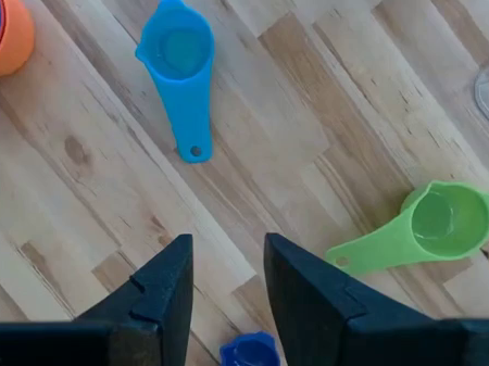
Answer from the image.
Query: A curtain is raised over the photo from its bottom edge. Which of the green cup seen at (439,230) or the blue plastic cup seen at (176,46) gets covered first?
Result: the green cup
Query: Which way do you tap the blue plastic cup seen at (176,46), right or left in this view, to close the gap between it and the green cup seen at (439,230)?
Result: right
Query: Slicing the image top to bottom at a point between the green cup seen at (439,230) and the blue plastic cup seen at (176,46), would the blue plastic cup seen at (176,46) be in the left or right half?
Result: left
